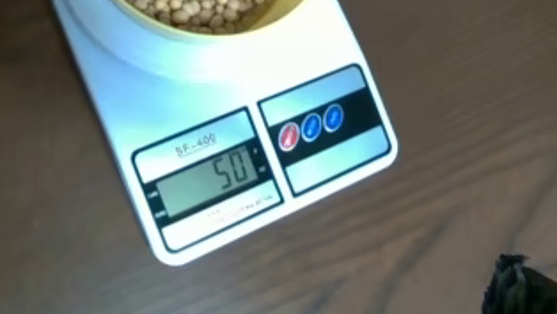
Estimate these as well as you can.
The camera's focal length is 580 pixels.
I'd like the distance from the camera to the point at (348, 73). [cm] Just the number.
33
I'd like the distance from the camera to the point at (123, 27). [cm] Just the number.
26
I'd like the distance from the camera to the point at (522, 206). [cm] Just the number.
38
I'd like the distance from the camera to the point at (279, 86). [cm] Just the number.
31
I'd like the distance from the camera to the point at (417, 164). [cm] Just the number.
36
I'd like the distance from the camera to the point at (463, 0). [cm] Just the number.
39
